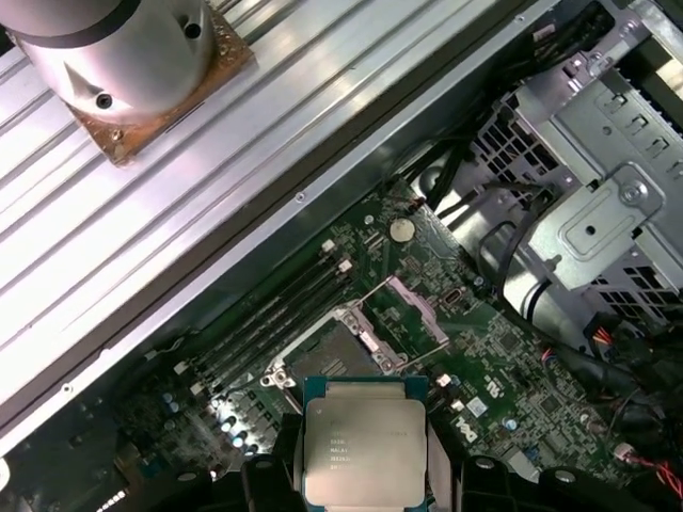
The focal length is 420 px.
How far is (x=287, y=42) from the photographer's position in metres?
0.383

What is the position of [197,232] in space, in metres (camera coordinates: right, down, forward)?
(-0.125, -0.025, 0.364)

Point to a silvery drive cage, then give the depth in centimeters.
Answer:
(598,212), 26.1 centimeters

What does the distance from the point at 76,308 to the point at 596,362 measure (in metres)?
0.425

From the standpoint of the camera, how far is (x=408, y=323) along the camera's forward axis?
33.9 centimetres

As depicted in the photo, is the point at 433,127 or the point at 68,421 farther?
the point at 433,127

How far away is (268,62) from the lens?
1.251 feet

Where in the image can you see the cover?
(414, 307)

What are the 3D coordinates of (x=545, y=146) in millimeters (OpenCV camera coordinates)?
(132, -74, 271)

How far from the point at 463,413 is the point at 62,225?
37.7 cm

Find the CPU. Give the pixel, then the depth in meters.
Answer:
[364, 447], 0.144 meters

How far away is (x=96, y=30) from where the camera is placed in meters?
0.274

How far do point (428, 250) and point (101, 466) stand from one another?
0.276 metres

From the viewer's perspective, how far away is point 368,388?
0.495ft

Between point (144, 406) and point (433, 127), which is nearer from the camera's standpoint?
point (433, 127)

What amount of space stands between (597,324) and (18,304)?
18.42 inches

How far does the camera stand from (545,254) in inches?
10.25

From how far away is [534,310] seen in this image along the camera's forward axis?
1.150 ft

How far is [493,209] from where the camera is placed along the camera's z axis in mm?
360

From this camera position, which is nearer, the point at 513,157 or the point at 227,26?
the point at 513,157
